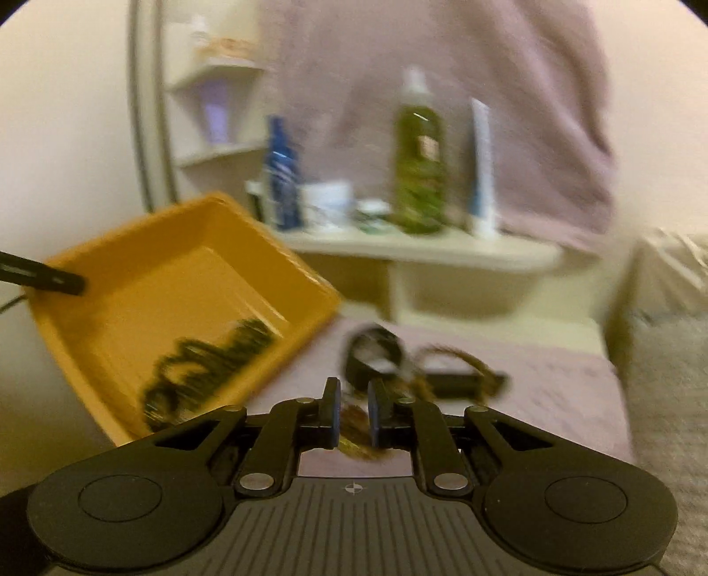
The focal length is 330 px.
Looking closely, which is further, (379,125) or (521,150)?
(379,125)

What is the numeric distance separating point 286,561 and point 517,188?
0.357 metres

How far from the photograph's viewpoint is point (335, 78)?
33.5 centimetres

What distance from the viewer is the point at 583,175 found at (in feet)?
0.832

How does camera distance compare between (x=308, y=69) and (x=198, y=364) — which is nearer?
(x=198, y=364)

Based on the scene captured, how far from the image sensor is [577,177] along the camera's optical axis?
0.260m

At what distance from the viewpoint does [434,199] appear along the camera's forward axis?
0.315m

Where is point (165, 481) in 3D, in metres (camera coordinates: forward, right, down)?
(0.051, -0.037, 0.034)

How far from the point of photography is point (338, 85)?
1.110ft

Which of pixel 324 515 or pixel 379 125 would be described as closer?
pixel 324 515

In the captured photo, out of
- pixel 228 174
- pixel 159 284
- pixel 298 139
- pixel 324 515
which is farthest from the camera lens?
pixel 228 174

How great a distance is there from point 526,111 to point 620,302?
0.259 m

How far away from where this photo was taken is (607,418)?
196mm

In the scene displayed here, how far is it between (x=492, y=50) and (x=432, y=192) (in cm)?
17.4

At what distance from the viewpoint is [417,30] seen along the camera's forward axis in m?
0.265

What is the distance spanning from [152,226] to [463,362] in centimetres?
34.6

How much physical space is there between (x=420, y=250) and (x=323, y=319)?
0.394 feet

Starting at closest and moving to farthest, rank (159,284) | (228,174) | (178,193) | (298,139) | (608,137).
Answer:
(608,137), (159,284), (298,139), (178,193), (228,174)

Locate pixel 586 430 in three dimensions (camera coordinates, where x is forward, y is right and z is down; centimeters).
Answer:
(19.4, 17.8, 9.3)

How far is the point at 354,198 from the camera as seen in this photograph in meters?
0.397

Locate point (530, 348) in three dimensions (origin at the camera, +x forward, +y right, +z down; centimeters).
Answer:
(29.8, 17.9, 4.0)

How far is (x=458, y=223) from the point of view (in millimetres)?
347

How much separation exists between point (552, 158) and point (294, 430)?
339mm
